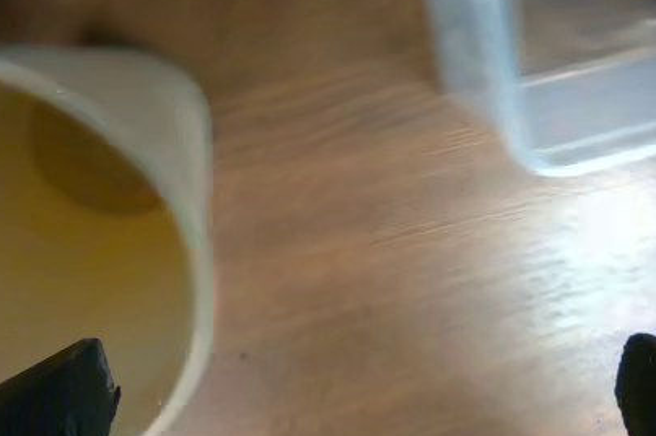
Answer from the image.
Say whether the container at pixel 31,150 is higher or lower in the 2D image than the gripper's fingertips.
In the 2D image, the container at pixel 31,150 appears higher than the gripper's fingertips.

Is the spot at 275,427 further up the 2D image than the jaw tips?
No.

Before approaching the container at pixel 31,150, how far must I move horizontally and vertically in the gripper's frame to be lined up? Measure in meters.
The gripper should go 0.154 m to the left and 0.022 m down.

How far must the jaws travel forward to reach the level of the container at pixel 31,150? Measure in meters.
Something like 0.149 m.

